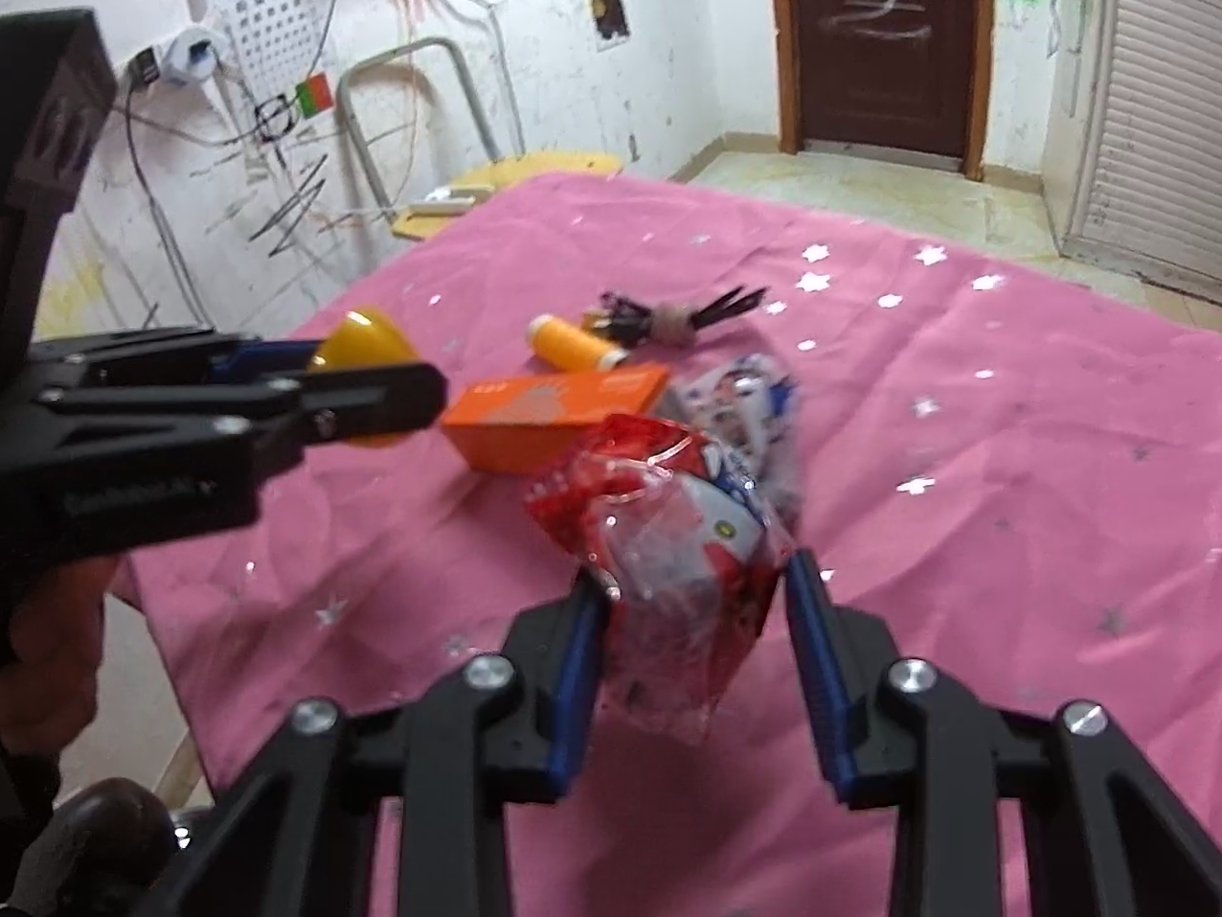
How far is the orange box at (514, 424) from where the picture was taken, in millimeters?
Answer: around 169mm
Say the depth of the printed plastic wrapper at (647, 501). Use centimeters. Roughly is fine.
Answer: around 11cm
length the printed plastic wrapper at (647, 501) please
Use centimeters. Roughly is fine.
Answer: around 6cm
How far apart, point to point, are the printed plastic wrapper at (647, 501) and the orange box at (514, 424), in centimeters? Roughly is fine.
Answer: around 8cm
